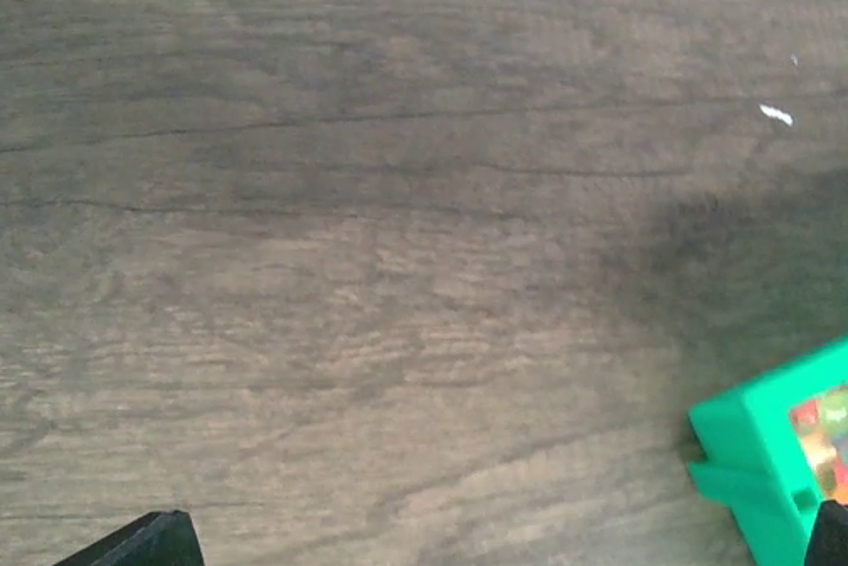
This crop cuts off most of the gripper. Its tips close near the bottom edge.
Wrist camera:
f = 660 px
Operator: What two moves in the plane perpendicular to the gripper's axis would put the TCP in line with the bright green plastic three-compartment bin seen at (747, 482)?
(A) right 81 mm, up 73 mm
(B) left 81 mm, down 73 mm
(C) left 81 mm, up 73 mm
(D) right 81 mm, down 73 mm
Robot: (D) right 81 mm, down 73 mm
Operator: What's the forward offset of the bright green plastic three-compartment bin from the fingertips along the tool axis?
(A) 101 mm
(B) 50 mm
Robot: (A) 101 mm
